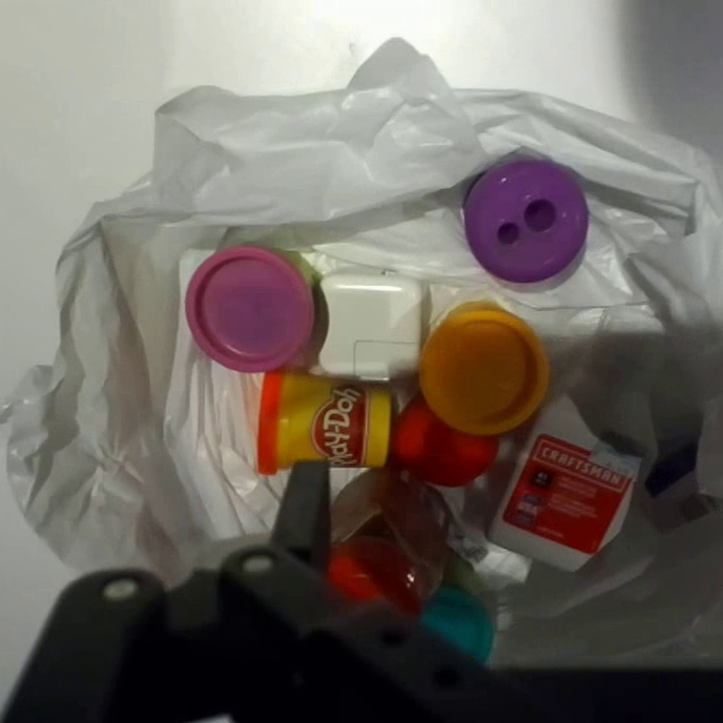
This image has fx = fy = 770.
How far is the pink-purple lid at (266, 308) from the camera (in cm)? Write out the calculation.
Real size ≈ 5.1 cm
Opposite edges: (185, 308), (313, 308)
Size in pixels = 313 - 185 = 128 px
Distance from the camera = focal length × real size / size in pixels = 770 × 5.1 / 128 = 30.7 cm
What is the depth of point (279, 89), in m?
0.331
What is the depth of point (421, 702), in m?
0.081
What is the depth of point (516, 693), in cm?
8.0
